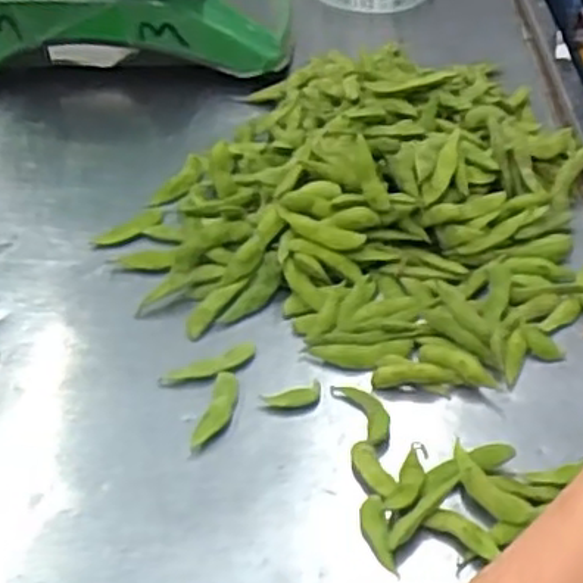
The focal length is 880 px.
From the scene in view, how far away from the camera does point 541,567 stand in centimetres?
31.2

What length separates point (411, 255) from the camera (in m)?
0.608

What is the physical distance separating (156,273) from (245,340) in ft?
0.315

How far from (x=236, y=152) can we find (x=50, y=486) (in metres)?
0.323

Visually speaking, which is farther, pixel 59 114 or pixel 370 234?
pixel 59 114

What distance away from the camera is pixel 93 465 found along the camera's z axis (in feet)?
1.643

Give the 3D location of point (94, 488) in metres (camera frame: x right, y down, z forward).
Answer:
(-0.107, 0.108, 0.487)

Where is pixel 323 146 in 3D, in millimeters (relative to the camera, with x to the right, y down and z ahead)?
(24, -102, 640)

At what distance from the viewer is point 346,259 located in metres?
0.598

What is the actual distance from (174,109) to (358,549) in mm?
484

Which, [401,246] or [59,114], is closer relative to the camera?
[401,246]

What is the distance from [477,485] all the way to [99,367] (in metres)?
0.250

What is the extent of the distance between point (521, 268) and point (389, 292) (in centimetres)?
9.3

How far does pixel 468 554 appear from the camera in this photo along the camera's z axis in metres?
0.438

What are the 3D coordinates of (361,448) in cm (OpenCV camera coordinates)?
(3.9, 8.8, 49.0)

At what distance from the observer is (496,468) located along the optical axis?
1.560 ft

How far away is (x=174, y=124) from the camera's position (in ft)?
2.611

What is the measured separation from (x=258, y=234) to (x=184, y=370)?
0.114 meters

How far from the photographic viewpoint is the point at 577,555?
307 millimetres

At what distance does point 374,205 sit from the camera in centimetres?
60.1

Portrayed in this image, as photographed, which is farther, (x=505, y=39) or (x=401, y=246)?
(x=505, y=39)
